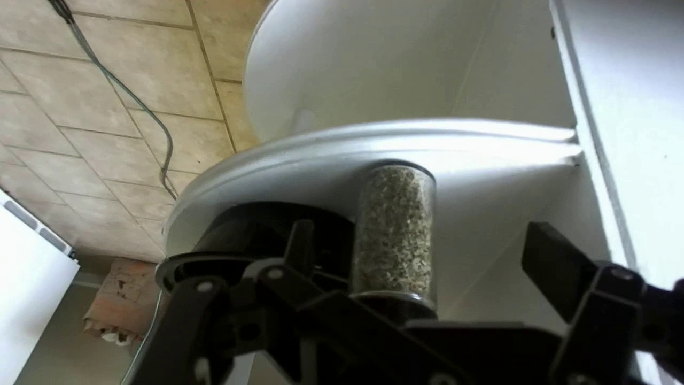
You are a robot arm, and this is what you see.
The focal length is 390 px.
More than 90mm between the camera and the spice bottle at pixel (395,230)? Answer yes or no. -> yes
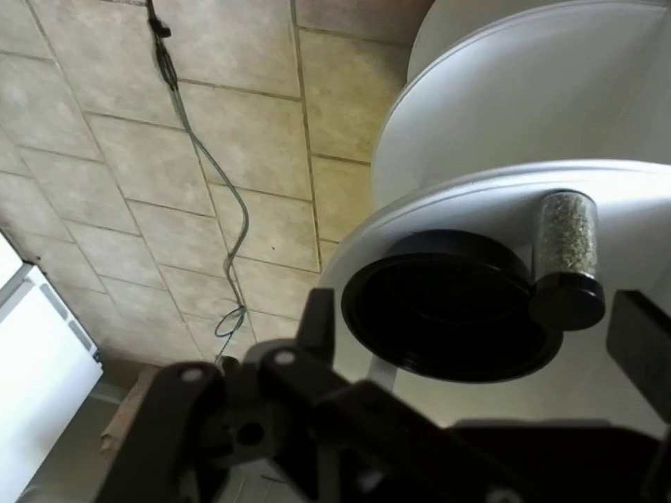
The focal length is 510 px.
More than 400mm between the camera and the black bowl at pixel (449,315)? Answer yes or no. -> yes
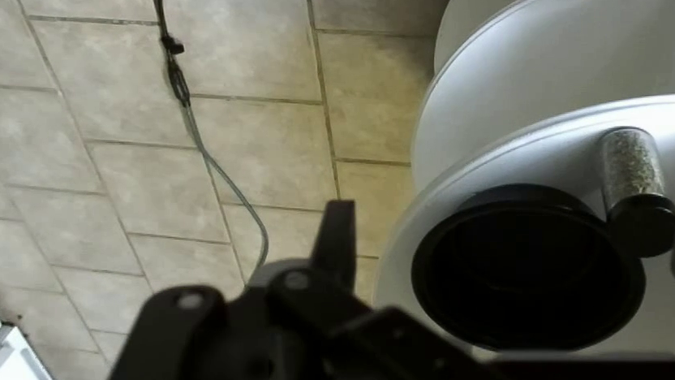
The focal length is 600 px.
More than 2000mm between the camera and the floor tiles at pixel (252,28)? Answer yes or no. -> no
